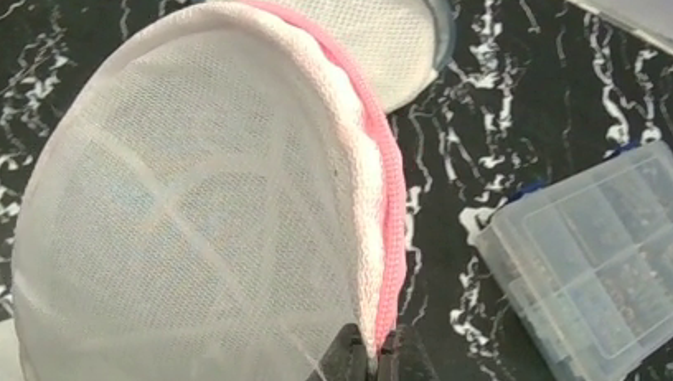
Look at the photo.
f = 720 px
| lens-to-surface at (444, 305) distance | 46.5 centimetres |
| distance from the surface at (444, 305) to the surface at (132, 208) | 30.7 centimetres |
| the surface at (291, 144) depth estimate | 16.7 centimetres |
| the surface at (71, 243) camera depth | 20.2 centimetres |
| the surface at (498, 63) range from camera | 60.4 centimetres |
